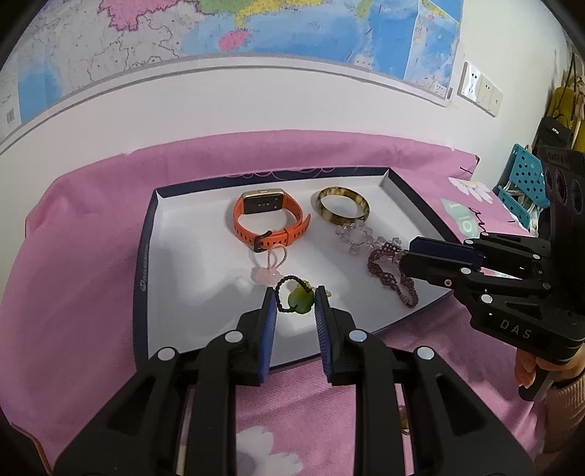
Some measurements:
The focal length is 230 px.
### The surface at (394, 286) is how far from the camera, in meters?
0.185 m

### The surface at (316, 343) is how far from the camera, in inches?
5.8 in

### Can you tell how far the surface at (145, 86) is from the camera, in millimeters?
187 mm

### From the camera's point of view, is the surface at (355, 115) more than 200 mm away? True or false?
true

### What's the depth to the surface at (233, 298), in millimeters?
162 mm

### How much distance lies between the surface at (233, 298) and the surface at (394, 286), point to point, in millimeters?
139 mm

